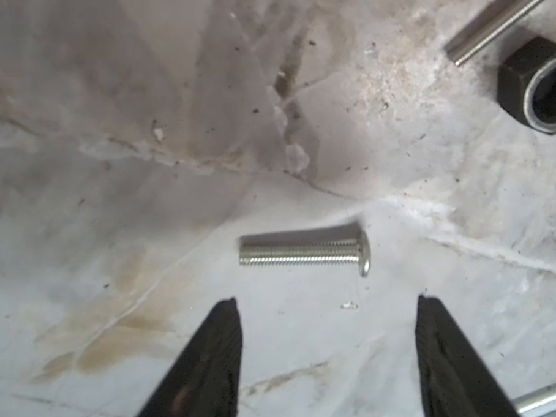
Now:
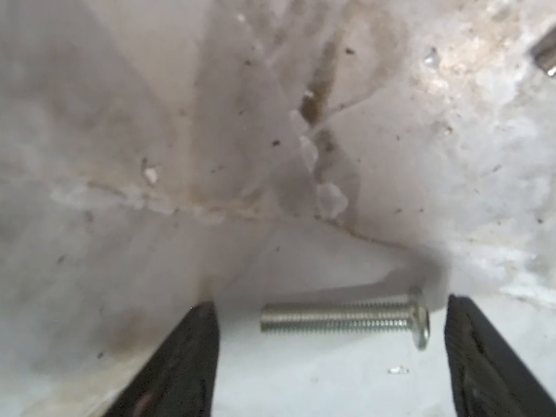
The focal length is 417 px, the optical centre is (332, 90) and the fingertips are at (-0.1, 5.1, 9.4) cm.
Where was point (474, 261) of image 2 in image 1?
[408, 212]
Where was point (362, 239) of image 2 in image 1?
[320, 190]
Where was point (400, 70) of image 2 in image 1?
[349, 58]
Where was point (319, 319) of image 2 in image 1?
[286, 260]
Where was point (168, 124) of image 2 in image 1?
[174, 94]
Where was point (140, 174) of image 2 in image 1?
[150, 132]
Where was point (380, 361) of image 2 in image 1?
[334, 297]
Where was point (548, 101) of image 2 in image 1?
[458, 86]
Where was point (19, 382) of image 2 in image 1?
[36, 310]
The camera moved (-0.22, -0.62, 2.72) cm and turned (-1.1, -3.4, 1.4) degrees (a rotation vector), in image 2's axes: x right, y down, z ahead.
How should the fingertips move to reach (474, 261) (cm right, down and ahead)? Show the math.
Same point in image 1: (408, 212)
Lens distortion: small
Corrected for the turn = (408, 212) rotated by (1.1, 3.4, -1.4) degrees = (436, 203)
Parallax in y = 203 − 261 = -58 px
Pixels from centre = 203 − 90 = 113 px
Depth = (focal length × move down − pixels from centre × move ahead) / parallax = (417 × (-0.62) − 113 × 2.72) / (-58) = (-258.54 − 307.36) / (-58) = -565.9 / (-58) = 9.8 cm
Right of the camera ≈ 3.4 cm
Down from the camera ≈ 3.7 cm
Offset = (right, down, depth) − fingertips = (3.4, 3.7, 9.8) − (-0.1, 5.1, 9.4) = (3.5, -1.4, 0.4) cm
Is that point where the fingertips would close? maybe
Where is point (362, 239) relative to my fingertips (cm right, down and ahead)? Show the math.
Same point in image 1: (320, 190)
Lens distortion: small
Corrected for the turn = (320, 190) rotated by (1.1, 3.4, -1.4) degrees = (347, 182)
Parallax in y = 182 − 239 = -57 px
Pixels from centre = 182 − 90 = 92 px
Depth = (focal length × move down − pixels from centre × move ahead) / parallax = (417 × (-0.62) − 92 × 2.72) / (-57) = (-258.54 − 250.24) / (-57) = -508.78 / (-57) = 8.9 cm
Right of the camera ≈ 0.7 cm
Down from the camera ≈ 3.0 cm
Offset = (right, down, depth) − fingertips = (0.7, 3.0, 8.9) − (-0.1, 5.1, 9.4) = (0.8, -2.1, -0.5) cm
Is that point where the fingertips would close? no
